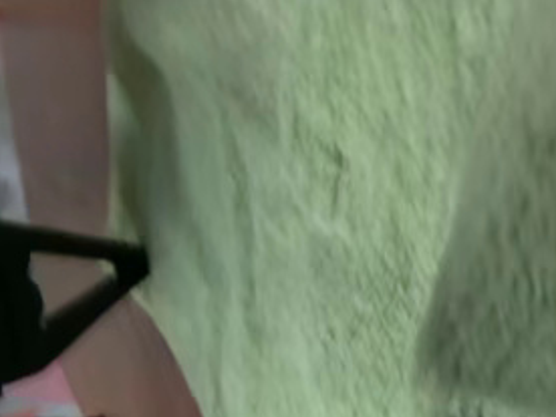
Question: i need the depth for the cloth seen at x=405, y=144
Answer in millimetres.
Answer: Around 128mm

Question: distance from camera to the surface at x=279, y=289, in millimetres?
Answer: Around 188mm

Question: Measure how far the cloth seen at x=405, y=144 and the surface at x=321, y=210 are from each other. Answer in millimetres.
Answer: Around 38mm

